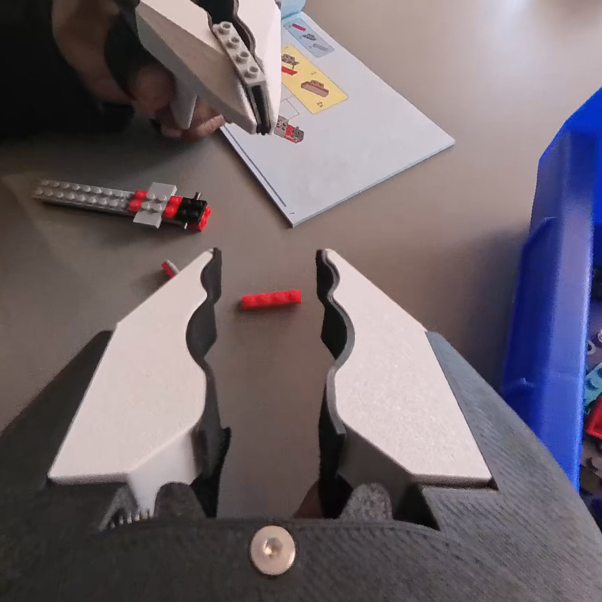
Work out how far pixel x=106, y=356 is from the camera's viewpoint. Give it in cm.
8.3
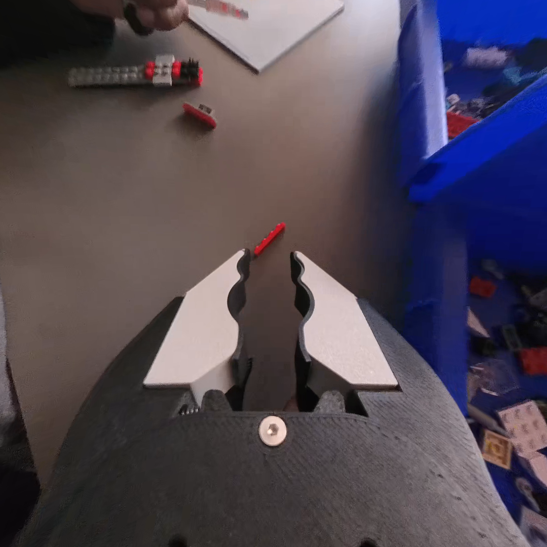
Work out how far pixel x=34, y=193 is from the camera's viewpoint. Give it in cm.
19.1
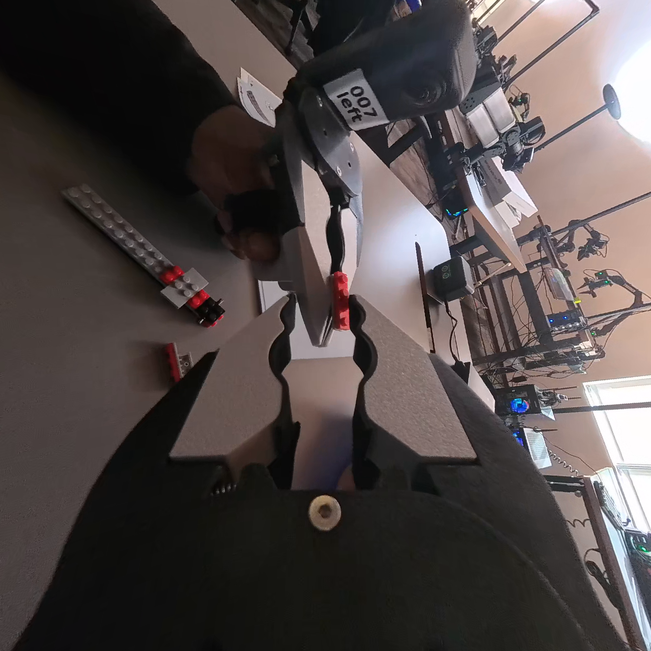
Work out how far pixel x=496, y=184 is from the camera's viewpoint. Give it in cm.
137.5
